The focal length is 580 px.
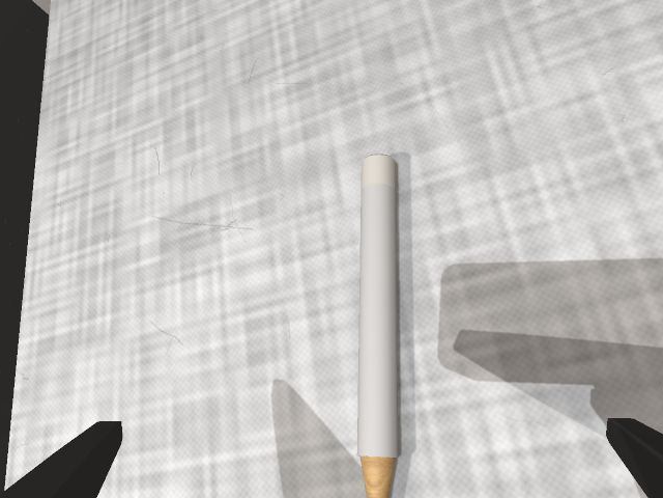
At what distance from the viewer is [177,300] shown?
264 mm

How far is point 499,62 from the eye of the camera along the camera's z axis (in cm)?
24.4

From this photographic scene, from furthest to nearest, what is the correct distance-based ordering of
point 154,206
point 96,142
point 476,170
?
point 96,142 > point 154,206 > point 476,170

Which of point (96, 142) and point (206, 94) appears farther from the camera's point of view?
point (96, 142)

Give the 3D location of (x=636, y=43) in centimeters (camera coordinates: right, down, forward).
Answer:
(11.6, -7.9, 22.5)

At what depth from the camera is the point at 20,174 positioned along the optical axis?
5.664 feet

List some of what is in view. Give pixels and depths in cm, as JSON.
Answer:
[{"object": "marker", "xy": [377, 326], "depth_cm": 21.0}]

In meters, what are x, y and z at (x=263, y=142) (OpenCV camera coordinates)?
(-0.033, -0.051, 0.277)

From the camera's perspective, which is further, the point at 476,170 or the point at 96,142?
the point at 96,142

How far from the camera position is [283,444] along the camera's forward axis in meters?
0.222

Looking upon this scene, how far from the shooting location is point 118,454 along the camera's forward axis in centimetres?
24.7

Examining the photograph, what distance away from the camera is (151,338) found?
0.860ft

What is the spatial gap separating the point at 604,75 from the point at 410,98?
76mm

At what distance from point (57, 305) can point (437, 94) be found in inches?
8.42

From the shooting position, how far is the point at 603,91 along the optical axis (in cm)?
22.3

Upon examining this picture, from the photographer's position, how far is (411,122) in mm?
250

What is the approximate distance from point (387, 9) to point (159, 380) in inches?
7.97
